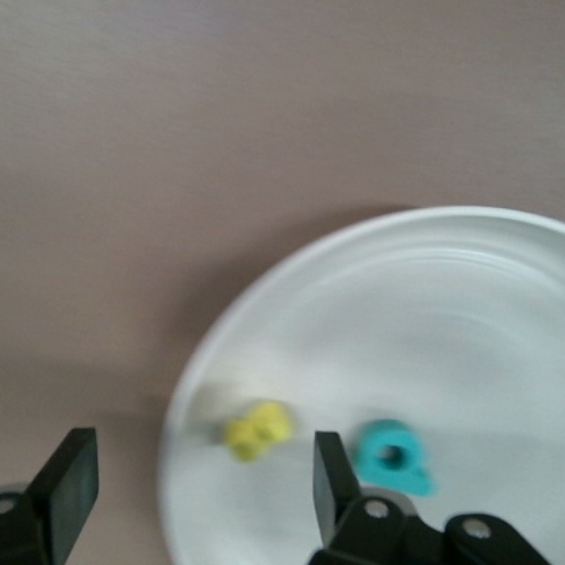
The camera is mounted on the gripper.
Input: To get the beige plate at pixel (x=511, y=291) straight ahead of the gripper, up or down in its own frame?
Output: up
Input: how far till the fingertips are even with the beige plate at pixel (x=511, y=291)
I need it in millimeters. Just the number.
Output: 30
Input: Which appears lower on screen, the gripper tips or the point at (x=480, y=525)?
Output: the point at (x=480, y=525)
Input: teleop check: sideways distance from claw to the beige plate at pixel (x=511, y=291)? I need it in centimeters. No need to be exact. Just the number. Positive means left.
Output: -11
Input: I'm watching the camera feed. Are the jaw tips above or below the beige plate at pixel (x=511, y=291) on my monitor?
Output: below
